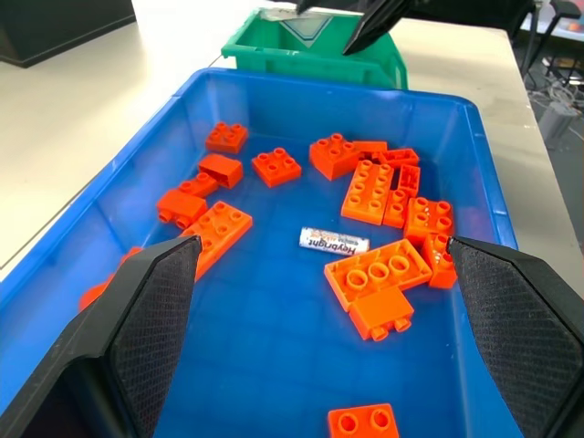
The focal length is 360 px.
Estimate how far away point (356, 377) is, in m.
0.185
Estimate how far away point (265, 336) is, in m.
0.200
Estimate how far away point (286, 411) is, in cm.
17.4
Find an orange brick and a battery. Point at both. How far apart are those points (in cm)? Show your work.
Orange brick: at (276, 168), depth ≈ 27.8 cm
Battery: at (317, 239), depth ≈ 23.4 cm
Gap in the image plane ≈ 6.0 cm
Depth gap = 27.8 − 23.4 = 4.4 cm
Distance = √(gap in the image plane² + depth gap²) = √(6.0² + 4.4²) = 7.4 cm
